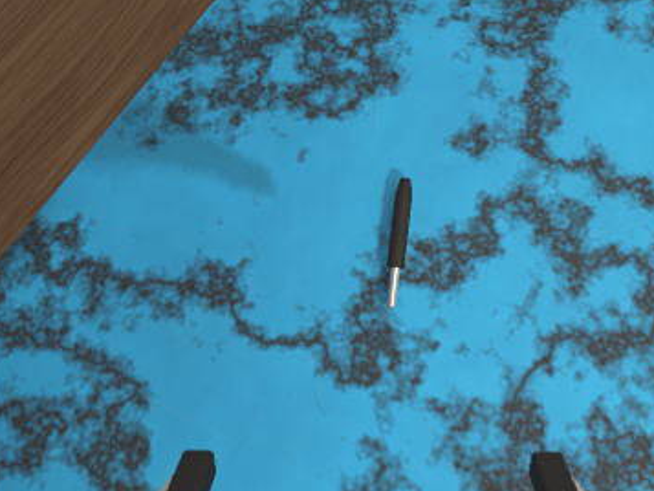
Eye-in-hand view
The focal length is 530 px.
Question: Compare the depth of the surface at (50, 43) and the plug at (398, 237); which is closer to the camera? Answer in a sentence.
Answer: Between the surface at (50, 43) and the plug at (398, 237), the one more in the foreground is the plug at (398, 237).

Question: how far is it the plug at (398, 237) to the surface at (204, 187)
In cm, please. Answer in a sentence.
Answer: Measured in 3D, the distance from the plug at (398, 237) to the surface at (204, 187) is 9.8 cm.

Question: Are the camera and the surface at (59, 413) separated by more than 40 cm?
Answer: no

